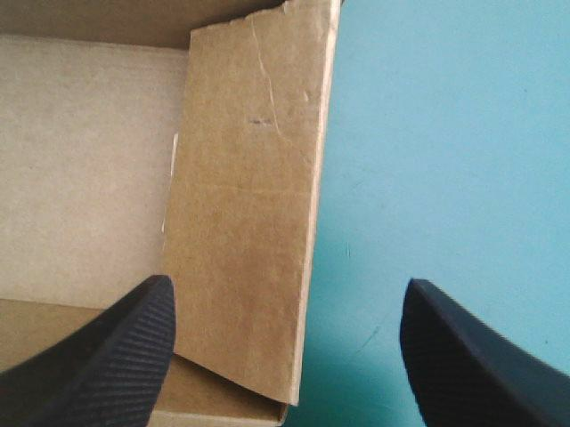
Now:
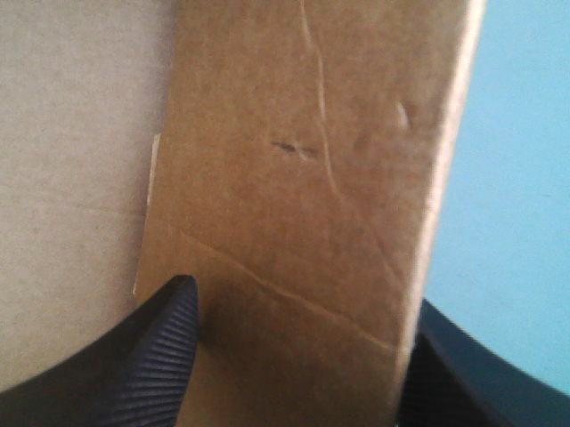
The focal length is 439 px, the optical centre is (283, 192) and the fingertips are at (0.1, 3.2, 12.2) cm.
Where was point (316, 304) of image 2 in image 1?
[274, 189]
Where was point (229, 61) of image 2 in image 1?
[221, 87]
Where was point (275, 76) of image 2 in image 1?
[248, 90]
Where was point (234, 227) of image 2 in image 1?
[229, 169]
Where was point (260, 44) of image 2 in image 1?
[239, 76]
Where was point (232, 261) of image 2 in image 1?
[228, 187]
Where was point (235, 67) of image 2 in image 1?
[225, 89]
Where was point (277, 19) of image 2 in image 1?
[247, 63]
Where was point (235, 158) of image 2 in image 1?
[228, 134]
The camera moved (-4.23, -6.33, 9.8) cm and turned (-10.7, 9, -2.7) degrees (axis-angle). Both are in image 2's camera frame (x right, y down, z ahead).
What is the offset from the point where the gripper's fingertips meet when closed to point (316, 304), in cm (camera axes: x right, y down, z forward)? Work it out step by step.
Match in image 1: (274, 189)
Lens distortion: small
Without the rotation = (274, 189) rotated by (10.7, -9, 2.7) degrees = (205, 103)
Parallax in y = 103 - 304 = -201 px
Pixels from centre = 103 - 192 = -89 px
Depth = (focal length * move down - pixels from centre * move ahead) / parallax = (439 * (-6.33) - (-89) * 9.8) / (-201) = (-2778.87 - (-872.2)) / (-201) = -1906.67 / (-201) = 9.5 cm
Right of the camera = (x - centre x) * depth / focal length = (316 - 283) * 9.5 / 439 = 0.7 cm
Down from the camera = (y - centre y) * depth / focal length = (304 - 192) * 9.5 / 439 = 2.4 cm
From the fingertips = (right, down, depth) - fingertips = (0.7, 2.4, 9.5) - (0.1, 3.2, 12.2) = (0.6, -0.8, -2.7) cm
If I closed now, would that point be between the fingertips? maybe
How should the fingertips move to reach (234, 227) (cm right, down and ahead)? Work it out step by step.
Match in image 1: (229, 169)
Lens distortion: small
Without the rotation = (229, 169) rotated by (10.7, -9, 2.7) degrees = (157, 78)
Parallax in y = 78 - 227 = -149 px
Pixels from centre = 78 - 192 = -114 px
Depth = (focal length * move down - pixels from centre * move ahead) / parallax = (439 * (-6.33) - (-114) * 9.8) / (-149) = (-2778.87 - (-1117.2)) / (-149) = -1661.67 / (-149) = 11.2 cm
Right of the camera = (x - centre x) * depth / focal length = (234 - 283) * 11.2 / 439 = -1.3 cm
Down from the camera = (y - centre y) * depth / focal length = (227 - 192) * 11.2 / 439 = 0.9 cm
From the fingertips = (right, down, depth) - fingertips = (-1.3, 0.9, 11.2) - (0.1, 3.2, 12.2) = (-1.4, -2.3, -1.0) cm
If I closed now, would that point be between the fingertips? no
